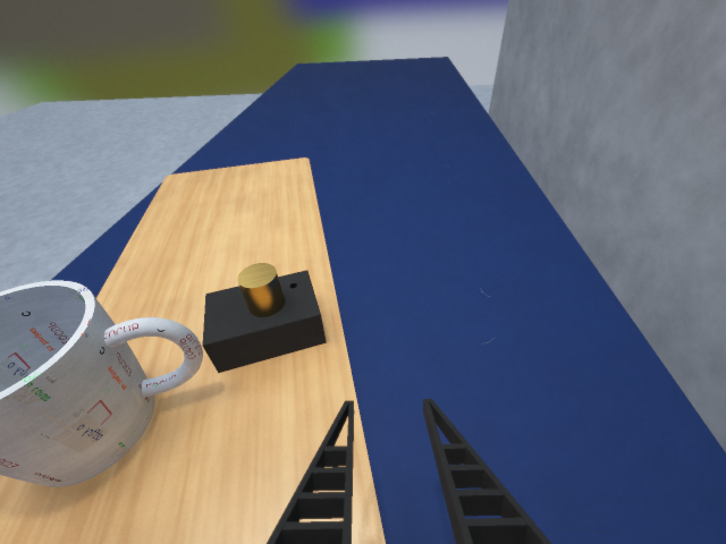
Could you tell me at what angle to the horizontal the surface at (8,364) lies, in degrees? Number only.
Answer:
86
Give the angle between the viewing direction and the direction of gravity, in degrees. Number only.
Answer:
49
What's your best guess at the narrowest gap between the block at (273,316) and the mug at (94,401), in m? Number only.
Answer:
0.007
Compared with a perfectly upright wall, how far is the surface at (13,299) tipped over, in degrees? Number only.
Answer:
1
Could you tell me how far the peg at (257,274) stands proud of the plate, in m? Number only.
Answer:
0.027
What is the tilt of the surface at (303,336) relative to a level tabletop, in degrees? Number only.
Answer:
90
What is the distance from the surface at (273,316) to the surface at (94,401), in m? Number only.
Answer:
0.100
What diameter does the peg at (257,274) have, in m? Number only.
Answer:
0.025
